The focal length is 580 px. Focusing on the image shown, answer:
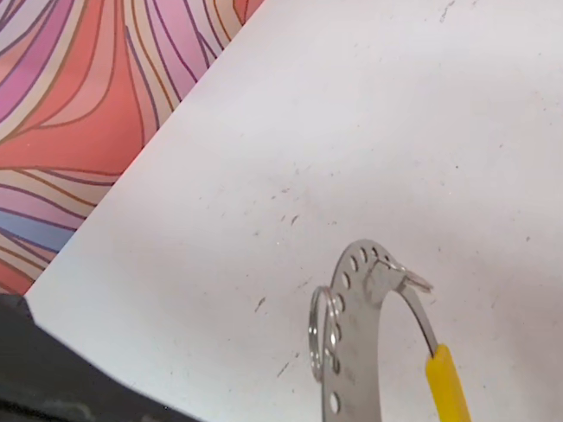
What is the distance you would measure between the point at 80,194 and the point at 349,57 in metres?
0.361

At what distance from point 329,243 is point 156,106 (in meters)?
0.403

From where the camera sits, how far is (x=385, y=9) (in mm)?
516

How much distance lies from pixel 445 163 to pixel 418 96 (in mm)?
75

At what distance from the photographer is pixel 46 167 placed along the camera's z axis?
0.668 meters

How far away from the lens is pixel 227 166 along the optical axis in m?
0.528

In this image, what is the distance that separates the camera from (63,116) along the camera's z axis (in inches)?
26.21

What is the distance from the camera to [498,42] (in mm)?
395

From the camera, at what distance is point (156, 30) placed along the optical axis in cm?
69.8

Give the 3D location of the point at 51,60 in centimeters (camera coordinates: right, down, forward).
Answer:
(-24.7, -15.4, 64.8)

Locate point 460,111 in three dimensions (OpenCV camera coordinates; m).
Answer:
(0.120, -0.062, 0.378)

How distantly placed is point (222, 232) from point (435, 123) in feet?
0.613

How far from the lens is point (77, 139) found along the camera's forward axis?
67.9 centimetres

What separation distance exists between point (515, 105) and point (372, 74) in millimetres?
142

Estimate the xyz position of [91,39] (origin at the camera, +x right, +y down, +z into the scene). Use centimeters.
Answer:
(-21.0, -18.1, 66.3)

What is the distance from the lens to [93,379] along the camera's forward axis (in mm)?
108

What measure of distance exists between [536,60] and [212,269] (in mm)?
270

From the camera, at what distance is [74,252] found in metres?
0.615
